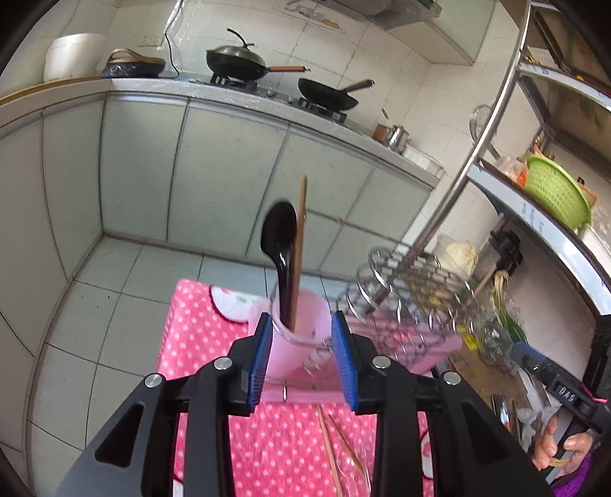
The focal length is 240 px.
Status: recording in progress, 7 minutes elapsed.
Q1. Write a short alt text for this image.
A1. A two-fingered gripper above a pink utensil holder and dish rack in a kitchen.

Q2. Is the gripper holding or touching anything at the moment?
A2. No, nothing appears to be held between its blue-tipped fingers.

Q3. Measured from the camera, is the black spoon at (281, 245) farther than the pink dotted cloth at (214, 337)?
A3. No

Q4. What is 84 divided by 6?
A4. 14

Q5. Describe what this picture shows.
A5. A gripper with blue fingertips reaches over a pink dotted cloth with a utensil holder and wire rack on it, in a tiled kitchen with pans on a stove and a metal shelf to the right.

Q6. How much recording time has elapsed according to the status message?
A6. 7 minutes

